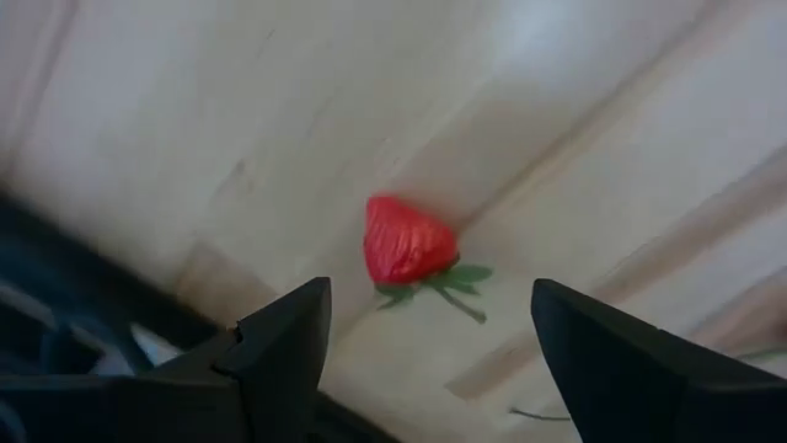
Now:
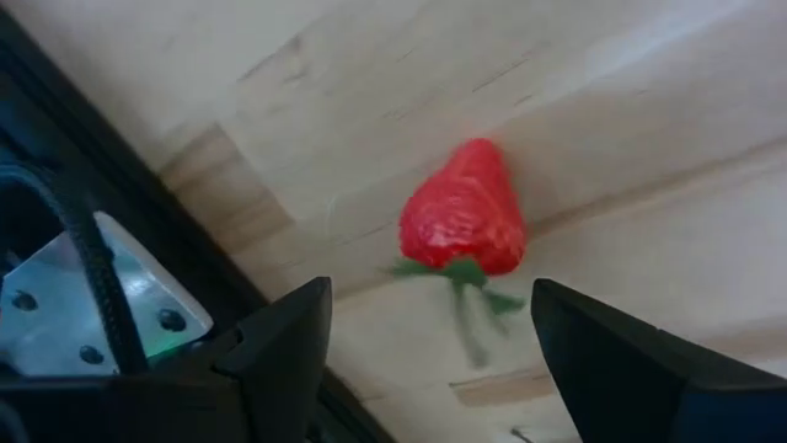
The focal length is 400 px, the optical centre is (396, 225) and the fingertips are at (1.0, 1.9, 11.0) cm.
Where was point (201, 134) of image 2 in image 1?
[190, 250]
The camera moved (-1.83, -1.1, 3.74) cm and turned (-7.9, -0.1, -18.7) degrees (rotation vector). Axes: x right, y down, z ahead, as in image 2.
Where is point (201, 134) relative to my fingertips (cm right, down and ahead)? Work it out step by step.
In image 1: (190, 250)
Lens distortion: small
With the camera's turn undone = (190, 250) rotated by (7.9, 0.1, 18.7) degrees = (200, 128)
Disparity in y = 128 - 134 = -6 px, too small to triangulate
Depth by eye: about 12.2 cm
Right of the camera = (x - centre x) * depth / focal length = (201 - 396) * 12.2 / 400 = -5.9 cm
Down from the camera = (y - centre y) * depth / focal length = (134 - 225) * 12.2 / 400 = -2.8 cm
Offset = (right, down, depth) - fingertips = (-5.9, -2.8, 12.2) - (1.0, 1.9, 11.0) = (-6.9, -4.7, 1.2) cm
Is that point where the fingertips would close? no
